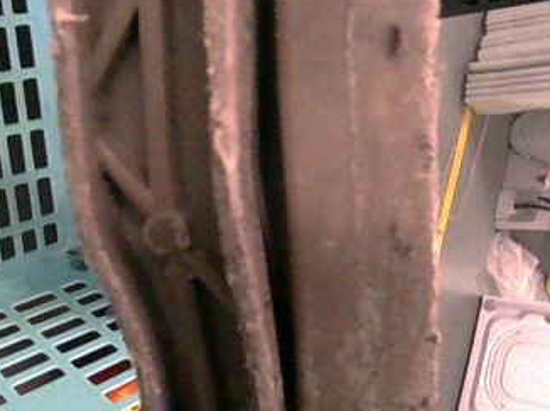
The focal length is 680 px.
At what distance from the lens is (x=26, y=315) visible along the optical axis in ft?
1.034

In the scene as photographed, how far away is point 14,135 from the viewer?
33.2 centimetres

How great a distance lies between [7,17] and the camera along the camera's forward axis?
0.311 meters

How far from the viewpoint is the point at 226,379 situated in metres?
0.070

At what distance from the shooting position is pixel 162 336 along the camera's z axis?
0.072 m

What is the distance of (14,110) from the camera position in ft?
1.073

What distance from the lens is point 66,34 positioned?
0.070 metres
